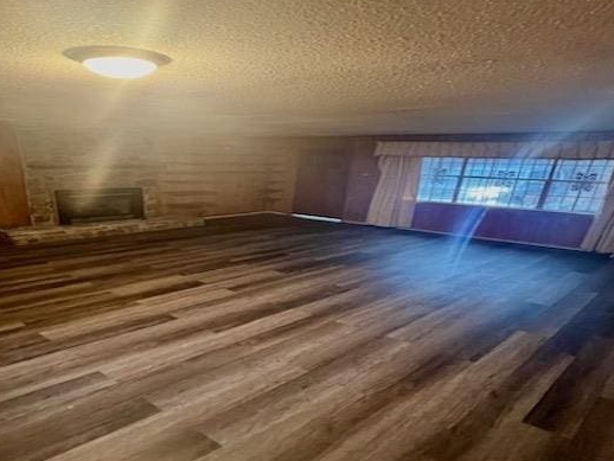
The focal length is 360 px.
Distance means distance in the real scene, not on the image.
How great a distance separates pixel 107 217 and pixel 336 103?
4.84m

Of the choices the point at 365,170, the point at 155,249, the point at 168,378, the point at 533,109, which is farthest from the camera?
the point at 365,170

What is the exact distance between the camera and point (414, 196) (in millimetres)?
6811

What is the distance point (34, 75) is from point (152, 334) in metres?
1.83

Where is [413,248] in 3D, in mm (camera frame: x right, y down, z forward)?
(1660, 267, 5468)

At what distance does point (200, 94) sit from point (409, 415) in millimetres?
2683

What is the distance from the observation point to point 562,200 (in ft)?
18.0

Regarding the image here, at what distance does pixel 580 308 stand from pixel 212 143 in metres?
6.59

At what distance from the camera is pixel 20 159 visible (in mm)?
5304

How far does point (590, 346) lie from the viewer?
2.44 metres

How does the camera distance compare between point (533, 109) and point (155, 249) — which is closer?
point (533, 109)

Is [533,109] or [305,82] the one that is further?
[533,109]

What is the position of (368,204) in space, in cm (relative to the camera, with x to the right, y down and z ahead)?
(130, -56, 739)

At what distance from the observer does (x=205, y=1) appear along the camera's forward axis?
1.15 meters

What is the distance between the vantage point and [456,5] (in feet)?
3.56

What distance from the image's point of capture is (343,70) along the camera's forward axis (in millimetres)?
1999

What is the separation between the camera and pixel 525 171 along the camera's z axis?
5763mm

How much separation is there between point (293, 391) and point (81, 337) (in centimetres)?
152

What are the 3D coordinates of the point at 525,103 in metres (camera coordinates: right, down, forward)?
(1.87, -1.08, 2.87)

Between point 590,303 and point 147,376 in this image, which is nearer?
point 147,376

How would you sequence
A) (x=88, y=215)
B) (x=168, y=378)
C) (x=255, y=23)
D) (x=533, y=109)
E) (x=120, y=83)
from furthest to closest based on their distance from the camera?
(x=88, y=215) → (x=533, y=109) → (x=120, y=83) → (x=168, y=378) → (x=255, y=23)

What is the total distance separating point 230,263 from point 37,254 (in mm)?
2330

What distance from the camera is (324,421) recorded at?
1756 millimetres
